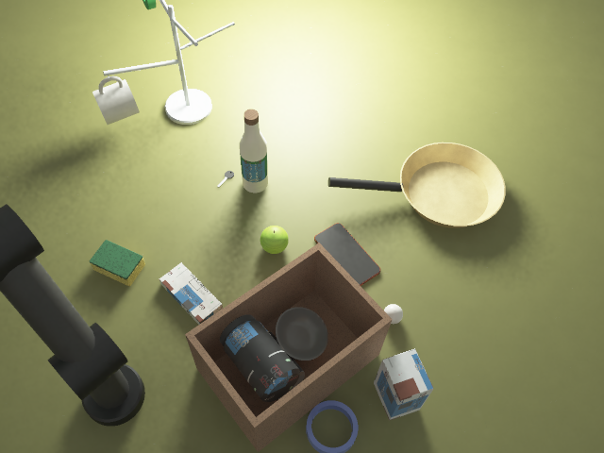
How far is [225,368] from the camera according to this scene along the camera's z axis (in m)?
1.174

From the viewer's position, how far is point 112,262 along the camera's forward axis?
125.6cm

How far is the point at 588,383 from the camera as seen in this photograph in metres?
1.182

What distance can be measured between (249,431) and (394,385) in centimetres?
26.1

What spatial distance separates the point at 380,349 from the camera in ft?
3.858

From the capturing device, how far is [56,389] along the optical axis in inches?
45.09

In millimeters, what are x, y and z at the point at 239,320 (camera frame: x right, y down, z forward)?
(-112, 167, 1072)

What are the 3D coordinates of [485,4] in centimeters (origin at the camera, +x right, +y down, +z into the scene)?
(54.8, -66.4, 181.1)

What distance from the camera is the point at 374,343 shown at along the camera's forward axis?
1.096 metres

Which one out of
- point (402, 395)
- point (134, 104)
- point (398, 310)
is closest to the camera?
point (402, 395)

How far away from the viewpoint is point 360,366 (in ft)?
3.801

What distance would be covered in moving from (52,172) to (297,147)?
0.590 meters

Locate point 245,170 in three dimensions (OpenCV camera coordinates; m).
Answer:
(-0.126, -0.125, 1.347)

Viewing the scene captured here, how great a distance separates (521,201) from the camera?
1.417m

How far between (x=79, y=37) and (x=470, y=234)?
1188mm

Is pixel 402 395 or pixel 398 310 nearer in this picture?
pixel 402 395

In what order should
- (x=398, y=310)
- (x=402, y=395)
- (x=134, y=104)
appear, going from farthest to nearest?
1. (x=134, y=104)
2. (x=398, y=310)
3. (x=402, y=395)

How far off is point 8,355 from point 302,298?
1.948 ft

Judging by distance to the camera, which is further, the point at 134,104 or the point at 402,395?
the point at 134,104

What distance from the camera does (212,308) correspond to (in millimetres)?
1222

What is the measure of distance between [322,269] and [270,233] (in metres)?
0.170

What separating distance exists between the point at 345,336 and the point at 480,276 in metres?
0.329
